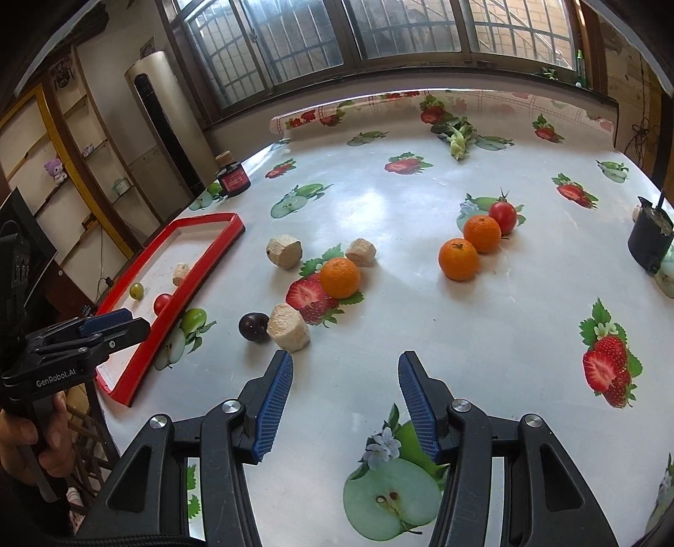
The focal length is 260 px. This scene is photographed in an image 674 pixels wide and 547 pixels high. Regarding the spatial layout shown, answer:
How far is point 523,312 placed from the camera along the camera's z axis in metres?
0.17

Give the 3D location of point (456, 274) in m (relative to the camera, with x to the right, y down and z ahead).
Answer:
(0.090, -0.013, 0.195)

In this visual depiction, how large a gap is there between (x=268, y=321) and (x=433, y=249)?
163 mm

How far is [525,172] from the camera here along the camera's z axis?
0.934 feet

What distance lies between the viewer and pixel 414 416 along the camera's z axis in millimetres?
90

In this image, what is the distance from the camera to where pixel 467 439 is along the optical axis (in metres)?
0.06

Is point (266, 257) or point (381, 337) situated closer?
point (381, 337)

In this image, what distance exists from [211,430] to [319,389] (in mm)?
119

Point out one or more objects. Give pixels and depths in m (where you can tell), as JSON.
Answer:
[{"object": "dark plum", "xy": [254, 327], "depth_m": 0.204}, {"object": "small tomato", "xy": [502, 217], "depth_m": 0.209}, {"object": "small black pot", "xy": [649, 238]}]

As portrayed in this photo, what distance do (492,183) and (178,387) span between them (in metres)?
0.44

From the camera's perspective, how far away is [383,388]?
6.51 inches

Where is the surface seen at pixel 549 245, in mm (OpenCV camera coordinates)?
(206, -44, 197)

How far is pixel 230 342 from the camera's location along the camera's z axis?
22.6cm

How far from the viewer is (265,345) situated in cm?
21.4

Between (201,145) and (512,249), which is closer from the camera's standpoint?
(512,249)

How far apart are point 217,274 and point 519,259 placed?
0.34m

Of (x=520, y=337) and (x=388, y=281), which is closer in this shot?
(x=520, y=337)

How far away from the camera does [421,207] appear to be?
281mm
